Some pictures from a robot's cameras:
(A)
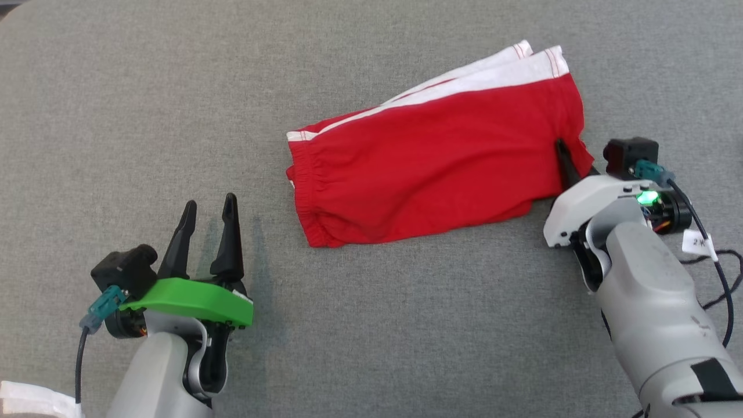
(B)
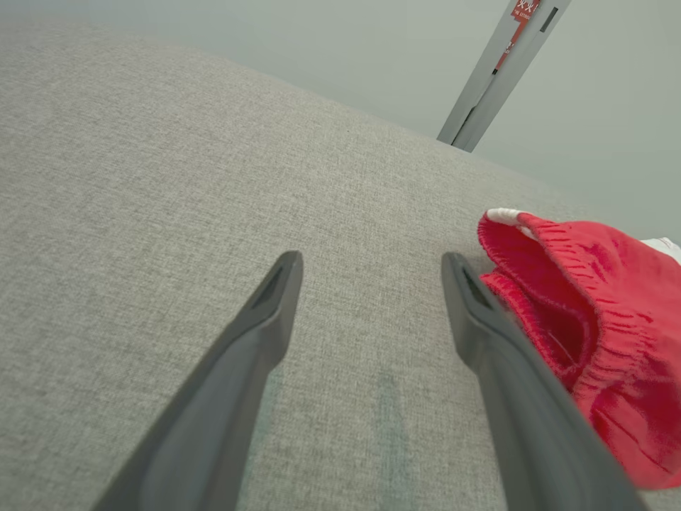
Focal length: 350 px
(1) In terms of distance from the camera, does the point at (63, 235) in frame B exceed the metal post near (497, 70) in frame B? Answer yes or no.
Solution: no
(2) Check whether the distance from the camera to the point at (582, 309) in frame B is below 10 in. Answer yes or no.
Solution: yes
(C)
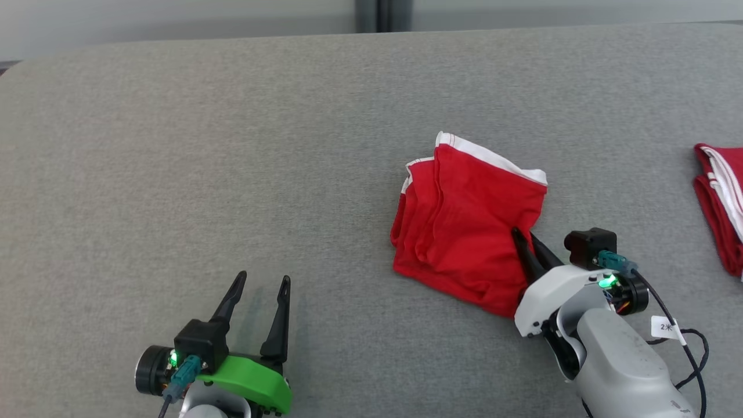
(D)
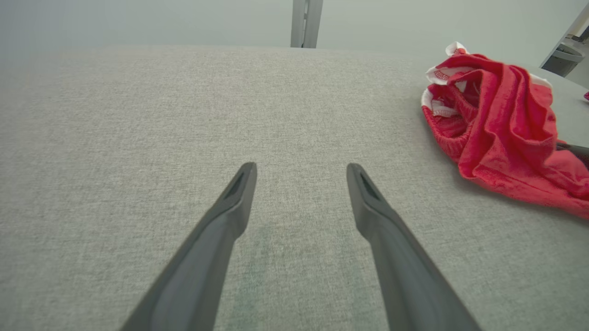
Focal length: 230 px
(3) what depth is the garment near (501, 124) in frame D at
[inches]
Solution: The camera sees the garment near (501, 124) in frame D at a depth of 6.3 in.
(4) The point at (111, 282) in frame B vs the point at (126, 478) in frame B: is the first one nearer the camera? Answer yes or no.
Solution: no
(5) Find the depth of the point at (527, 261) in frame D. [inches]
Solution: The distance between the lens and the point at (527, 261) in frame D is 5.5 in.
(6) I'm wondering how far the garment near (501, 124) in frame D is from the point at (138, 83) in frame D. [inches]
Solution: A straight line from the point at (138, 83) in frame D to the garment near (501, 124) in frame D would be 12.8 in long.
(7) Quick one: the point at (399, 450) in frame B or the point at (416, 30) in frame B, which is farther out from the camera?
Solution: Between the point at (416, 30) in frame B and the point at (399, 450) in frame B, the greater distance from the camera belongs to the point at (416, 30) in frame B.
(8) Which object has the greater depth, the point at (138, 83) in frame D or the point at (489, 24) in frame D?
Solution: Comparing the point at (489, 24) in frame D and the point at (138, 83) in frame D, the more distant object is the point at (489, 24) in frame D.
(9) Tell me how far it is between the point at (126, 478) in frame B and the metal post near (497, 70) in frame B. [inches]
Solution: The straight-line distance between the point at (126, 478) in frame B and the metal post near (497, 70) in frame B is 25.8 in.
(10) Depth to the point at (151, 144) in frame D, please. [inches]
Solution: From the look of it, the point at (151, 144) in frame D is 6.7 in from the camera.
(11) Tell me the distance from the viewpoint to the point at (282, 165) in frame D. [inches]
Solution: From where the picture was taken, the point at (282, 165) in frame D is about 6.6 in away.
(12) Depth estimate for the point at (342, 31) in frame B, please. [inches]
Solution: Measured from the camera, the point at (342, 31) in frame B is 20.2 in away.
